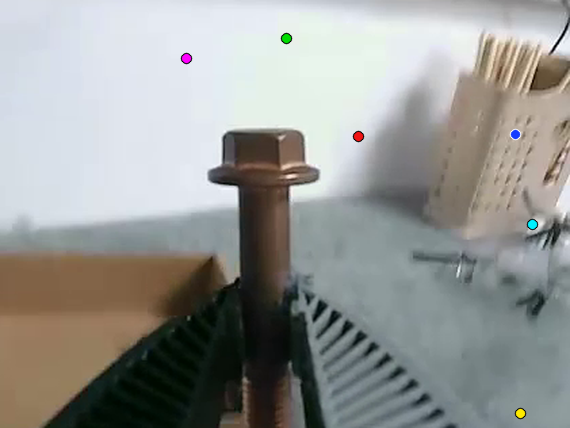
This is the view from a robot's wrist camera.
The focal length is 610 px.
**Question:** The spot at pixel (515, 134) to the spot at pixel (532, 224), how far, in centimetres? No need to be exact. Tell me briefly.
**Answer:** roughly 10 cm

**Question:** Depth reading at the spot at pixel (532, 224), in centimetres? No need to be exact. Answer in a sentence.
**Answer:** The depth is 66 cm.

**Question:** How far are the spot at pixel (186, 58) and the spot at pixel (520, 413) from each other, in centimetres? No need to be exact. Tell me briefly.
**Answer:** Looks like 39 cm.

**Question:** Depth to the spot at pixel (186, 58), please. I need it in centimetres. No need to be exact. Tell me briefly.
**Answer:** About 55 cm from the camera.

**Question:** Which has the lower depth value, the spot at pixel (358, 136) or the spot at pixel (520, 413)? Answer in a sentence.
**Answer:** The spot at pixel (520, 413) is in front.

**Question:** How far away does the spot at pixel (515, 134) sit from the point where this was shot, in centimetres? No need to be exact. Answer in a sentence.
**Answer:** I'd say 62 cm.

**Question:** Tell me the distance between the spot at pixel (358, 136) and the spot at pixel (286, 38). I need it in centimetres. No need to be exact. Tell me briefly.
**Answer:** Roughly 15 cm in a straight line.

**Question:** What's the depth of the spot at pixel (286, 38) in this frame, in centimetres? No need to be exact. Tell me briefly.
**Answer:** 59 cm or so.

